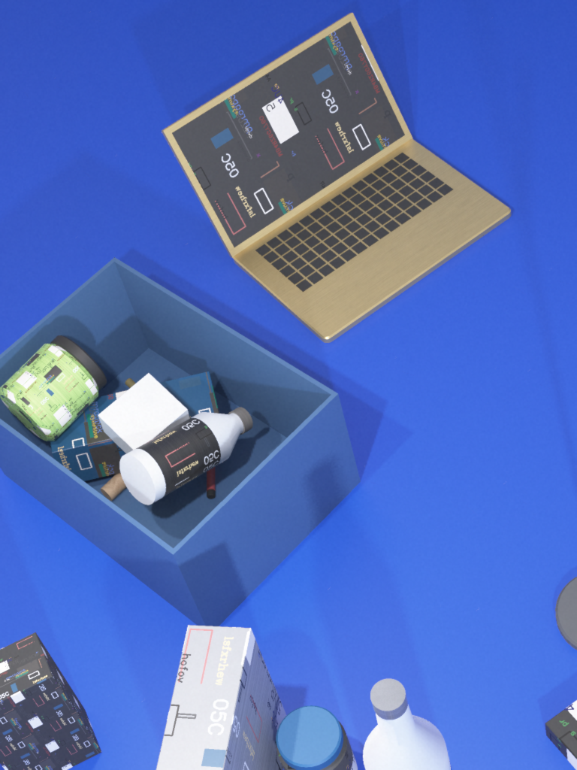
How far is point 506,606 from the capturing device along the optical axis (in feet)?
5.243

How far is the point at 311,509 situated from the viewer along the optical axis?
1683 mm

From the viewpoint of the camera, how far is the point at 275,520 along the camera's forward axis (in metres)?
1.636

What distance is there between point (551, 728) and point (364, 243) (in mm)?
755

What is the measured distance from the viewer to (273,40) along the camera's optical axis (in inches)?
90.92

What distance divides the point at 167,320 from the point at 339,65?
472 mm

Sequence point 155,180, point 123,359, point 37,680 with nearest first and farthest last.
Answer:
point 37,680 < point 123,359 < point 155,180

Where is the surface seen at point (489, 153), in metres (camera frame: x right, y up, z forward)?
(0.284, 0.326, 2.055)

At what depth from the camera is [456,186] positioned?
2009 millimetres

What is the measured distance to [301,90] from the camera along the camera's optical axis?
6.574ft

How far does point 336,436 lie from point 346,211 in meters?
0.473

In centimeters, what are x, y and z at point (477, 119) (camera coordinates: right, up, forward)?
(27.3, 38.3, 210.4)

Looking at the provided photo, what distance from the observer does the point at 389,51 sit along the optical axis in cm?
223.9

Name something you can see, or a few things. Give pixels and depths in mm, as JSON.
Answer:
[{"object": "box", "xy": [142, 414], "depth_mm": 1677}]

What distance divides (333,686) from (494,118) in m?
0.917

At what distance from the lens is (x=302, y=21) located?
7.636ft

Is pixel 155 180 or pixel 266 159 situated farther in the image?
pixel 155 180

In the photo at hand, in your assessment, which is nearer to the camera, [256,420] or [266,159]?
[256,420]
